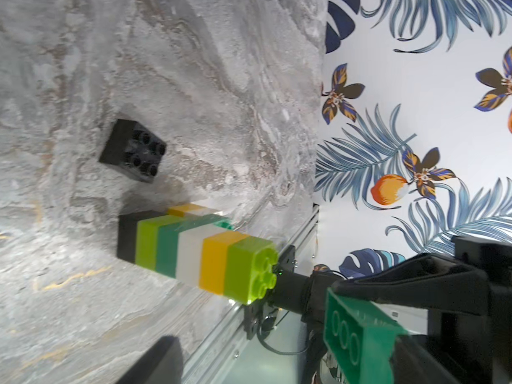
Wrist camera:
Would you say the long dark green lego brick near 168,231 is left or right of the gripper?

left

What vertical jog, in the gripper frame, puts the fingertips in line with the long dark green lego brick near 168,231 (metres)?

0.022 meters down

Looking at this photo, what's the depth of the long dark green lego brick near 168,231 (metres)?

~0.194 meters

